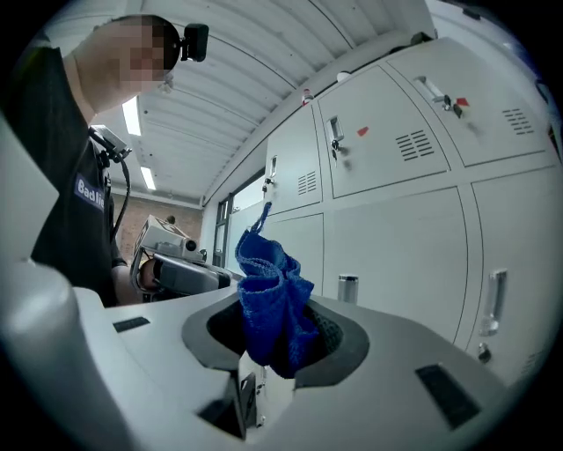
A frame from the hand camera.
(1) What is the true 3D distance from the point at (349, 218) to the point at (306, 121)?
Solution: about 0.41 m
(2) Find the distance between the point at (199, 183) and the point at (217, 118).
Solution: about 2.23 m
(3) The point at (186, 113) is further than the point at (306, 121) by how much?
Solution: about 0.80 m
(4) From this vantage point, how far off is the point at (349, 218)?
Solution: about 0.27 m
(5) Along the viewing direction, how far away is the point at (199, 183)?
Solution: about 3.17 m
(6) The point at (217, 118) vs the point at (160, 207): is the first one farther from the camera? Return a boolean.
Solution: false
